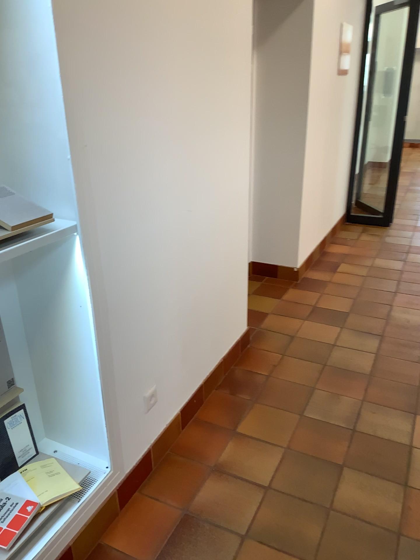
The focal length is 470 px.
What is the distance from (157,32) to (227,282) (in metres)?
1.27

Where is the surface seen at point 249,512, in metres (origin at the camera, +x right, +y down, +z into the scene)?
(0.16, 0.92, 1.79)

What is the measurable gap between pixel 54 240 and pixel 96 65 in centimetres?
53

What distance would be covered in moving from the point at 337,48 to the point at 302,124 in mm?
930

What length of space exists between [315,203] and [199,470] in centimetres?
278

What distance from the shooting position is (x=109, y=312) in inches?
62.8

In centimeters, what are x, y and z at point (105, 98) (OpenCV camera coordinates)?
(-32, -53, 141)

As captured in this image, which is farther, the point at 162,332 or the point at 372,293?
the point at 372,293

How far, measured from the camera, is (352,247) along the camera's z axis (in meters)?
4.69

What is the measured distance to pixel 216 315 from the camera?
246 cm

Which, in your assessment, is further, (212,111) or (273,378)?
(273,378)

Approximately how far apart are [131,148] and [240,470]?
54.6 inches

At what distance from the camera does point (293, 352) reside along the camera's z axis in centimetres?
286

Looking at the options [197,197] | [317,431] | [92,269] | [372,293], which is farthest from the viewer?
[372,293]

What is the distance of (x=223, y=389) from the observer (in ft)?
8.28

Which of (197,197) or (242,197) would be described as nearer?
(197,197)

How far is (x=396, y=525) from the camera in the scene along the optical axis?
1.73 meters

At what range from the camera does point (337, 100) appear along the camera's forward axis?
13.1 feet

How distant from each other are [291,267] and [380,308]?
0.86m

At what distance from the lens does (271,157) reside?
3.63 metres

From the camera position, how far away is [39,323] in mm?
1726

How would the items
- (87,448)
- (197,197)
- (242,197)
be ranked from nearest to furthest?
(87,448), (197,197), (242,197)

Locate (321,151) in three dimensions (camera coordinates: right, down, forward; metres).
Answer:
(0.98, -1.07, 4.03)
